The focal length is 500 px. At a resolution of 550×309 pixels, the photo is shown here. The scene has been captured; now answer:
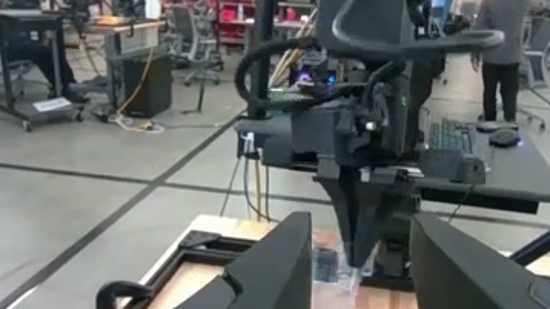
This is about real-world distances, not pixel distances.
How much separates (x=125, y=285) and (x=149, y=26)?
4.071 metres

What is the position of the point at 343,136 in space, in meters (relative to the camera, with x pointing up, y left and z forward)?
(0.014, -0.051, 0.367)

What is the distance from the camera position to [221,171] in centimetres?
330.0

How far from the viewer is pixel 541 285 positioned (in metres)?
0.068

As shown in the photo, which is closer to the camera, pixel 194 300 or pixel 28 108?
pixel 194 300

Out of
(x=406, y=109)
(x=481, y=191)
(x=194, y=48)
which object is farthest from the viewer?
(x=194, y=48)

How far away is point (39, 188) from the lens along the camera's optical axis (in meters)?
3.024

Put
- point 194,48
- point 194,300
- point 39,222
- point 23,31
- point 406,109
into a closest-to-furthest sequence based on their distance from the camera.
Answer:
1. point 194,300
2. point 406,109
3. point 39,222
4. point 23,31
5. point 194,48

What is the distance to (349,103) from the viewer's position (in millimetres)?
358

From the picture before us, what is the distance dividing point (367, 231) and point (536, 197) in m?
0.783

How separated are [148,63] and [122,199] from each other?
1.794 metres

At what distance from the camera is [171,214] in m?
2.750

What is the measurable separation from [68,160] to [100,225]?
948 mm

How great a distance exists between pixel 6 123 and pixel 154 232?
220.4 centimetres

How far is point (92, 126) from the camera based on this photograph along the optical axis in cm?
405.8

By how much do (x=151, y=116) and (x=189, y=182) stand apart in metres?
1.544

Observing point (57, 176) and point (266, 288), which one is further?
point (57, 176)

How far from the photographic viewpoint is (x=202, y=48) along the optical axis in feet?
17.288

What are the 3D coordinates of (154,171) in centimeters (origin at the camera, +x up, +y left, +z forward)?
(-10.7, 76.3, 326.9)

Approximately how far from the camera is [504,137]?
133.3 cm

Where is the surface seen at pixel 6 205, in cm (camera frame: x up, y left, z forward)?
(-27.3, 144.3, 281.6)

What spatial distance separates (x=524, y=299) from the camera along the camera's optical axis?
64 mm

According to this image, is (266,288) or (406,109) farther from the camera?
(406,109)
